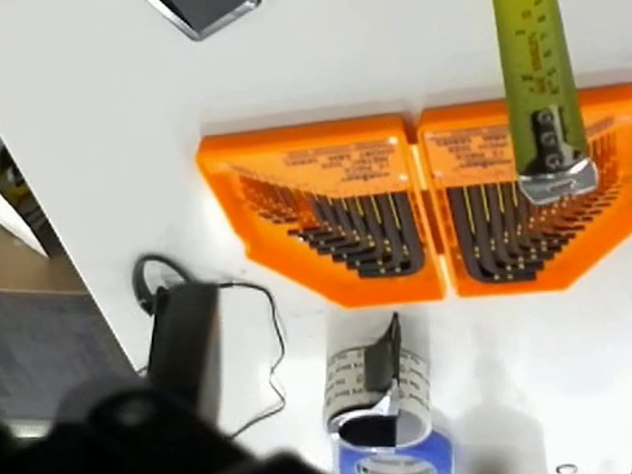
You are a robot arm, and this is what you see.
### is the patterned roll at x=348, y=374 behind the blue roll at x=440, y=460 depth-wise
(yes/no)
no

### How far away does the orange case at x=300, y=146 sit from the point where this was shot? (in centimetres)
56.2 cm

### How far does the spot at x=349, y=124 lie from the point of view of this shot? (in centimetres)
56.1 cm

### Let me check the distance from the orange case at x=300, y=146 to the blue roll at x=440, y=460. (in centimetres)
42.3 cm

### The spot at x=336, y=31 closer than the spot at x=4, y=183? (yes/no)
yes

